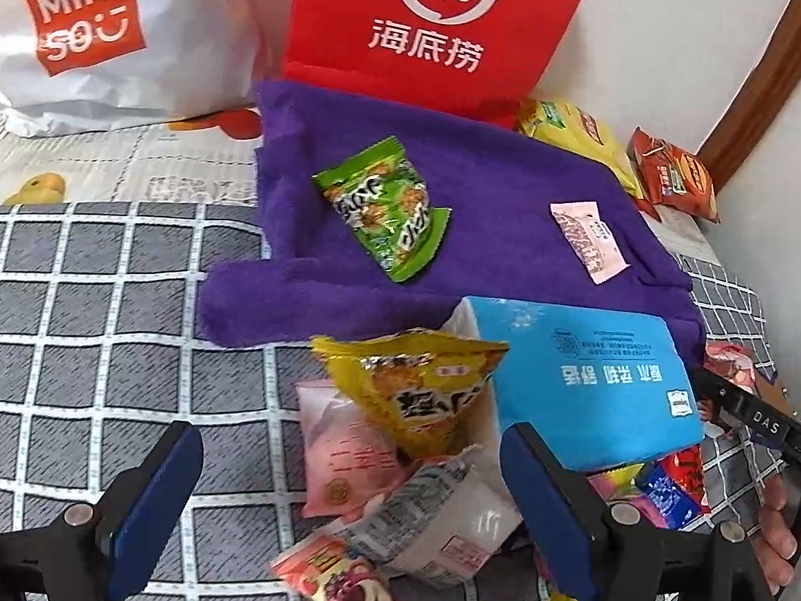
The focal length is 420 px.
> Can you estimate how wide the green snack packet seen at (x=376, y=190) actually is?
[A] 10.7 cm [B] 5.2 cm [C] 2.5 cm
B
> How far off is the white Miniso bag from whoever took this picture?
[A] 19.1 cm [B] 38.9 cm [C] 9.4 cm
A
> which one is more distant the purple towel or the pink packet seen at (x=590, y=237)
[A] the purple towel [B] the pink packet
B
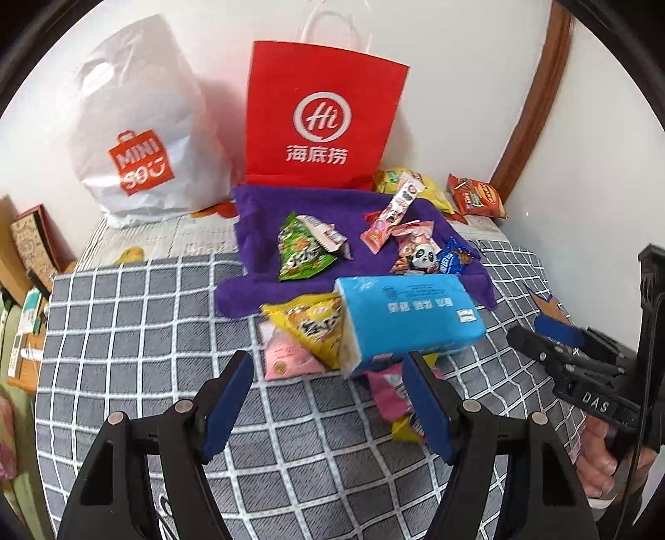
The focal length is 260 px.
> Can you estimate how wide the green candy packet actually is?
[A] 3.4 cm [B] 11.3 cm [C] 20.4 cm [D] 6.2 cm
D
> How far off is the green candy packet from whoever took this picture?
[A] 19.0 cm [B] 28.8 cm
B
